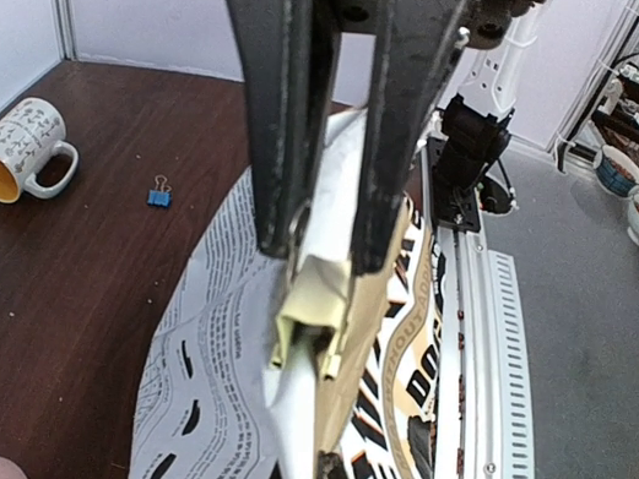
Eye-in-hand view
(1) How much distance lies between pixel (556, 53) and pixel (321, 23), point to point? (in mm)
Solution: 697 millimeters
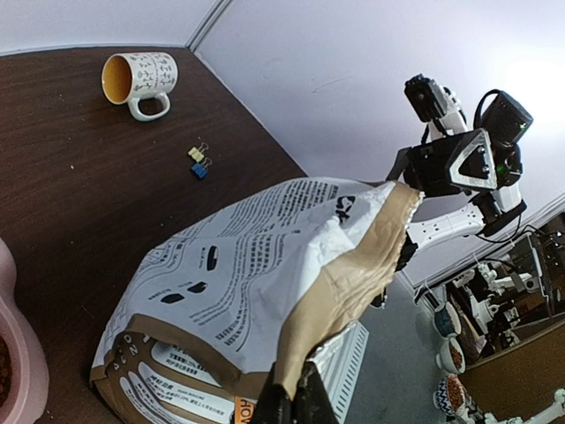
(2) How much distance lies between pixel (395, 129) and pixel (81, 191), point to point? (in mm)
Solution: 676 millimeters
